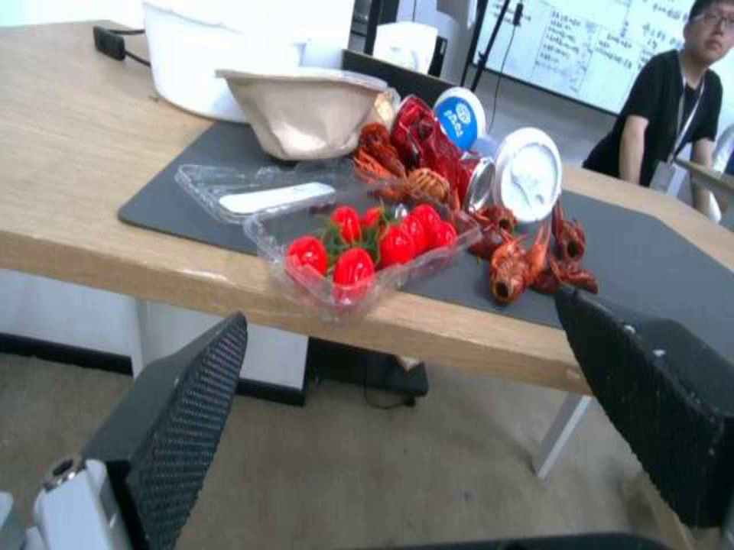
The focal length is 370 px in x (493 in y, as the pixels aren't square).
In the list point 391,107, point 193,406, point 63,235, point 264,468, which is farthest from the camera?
point 264,468

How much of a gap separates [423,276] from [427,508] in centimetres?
86.4

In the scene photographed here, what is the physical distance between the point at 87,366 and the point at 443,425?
1.104 meters

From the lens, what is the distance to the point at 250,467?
3.216ft

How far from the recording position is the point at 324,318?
24.5 cm

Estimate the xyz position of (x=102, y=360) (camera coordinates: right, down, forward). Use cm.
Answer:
(-76.5, 16.9, 105.5)

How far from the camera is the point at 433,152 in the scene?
41.3cm

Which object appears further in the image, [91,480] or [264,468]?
[264,468]

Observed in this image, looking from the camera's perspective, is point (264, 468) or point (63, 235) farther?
point (264, 468)

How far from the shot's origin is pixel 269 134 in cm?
38.6

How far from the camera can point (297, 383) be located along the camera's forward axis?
1.135 meters

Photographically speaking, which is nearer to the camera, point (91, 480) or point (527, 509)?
point (91, 480)

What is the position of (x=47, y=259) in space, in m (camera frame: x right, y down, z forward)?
(-0.209, -0.011, 0.238)

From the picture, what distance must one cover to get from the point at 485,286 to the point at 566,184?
1.653 ft

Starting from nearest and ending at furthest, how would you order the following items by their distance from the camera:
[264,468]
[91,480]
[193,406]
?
1. [91,480]
2. [193,406]
3. [264,468]

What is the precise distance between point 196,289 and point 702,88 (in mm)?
2214

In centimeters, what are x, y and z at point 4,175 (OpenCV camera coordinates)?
(-27.3, -6.0, 27.5)

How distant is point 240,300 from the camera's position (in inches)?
9.92

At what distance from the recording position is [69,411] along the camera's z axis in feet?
3.157

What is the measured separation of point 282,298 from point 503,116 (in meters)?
2.979

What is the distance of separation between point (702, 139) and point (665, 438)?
7.491 ft

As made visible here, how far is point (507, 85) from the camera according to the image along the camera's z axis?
2.750 metres

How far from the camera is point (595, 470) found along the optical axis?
129.0 centimetres
